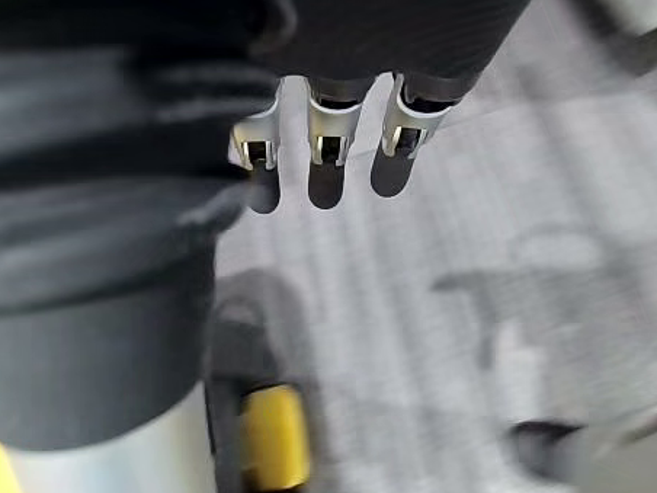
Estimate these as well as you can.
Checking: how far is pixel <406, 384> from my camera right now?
I'd estimate 22.4 inches.
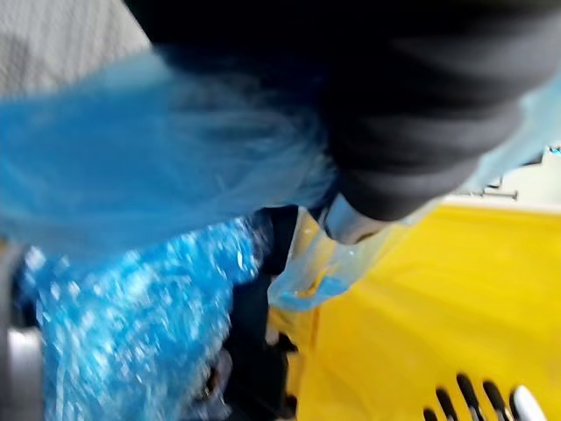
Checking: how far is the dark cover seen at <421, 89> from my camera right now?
I'd estimate 1.7 inches.
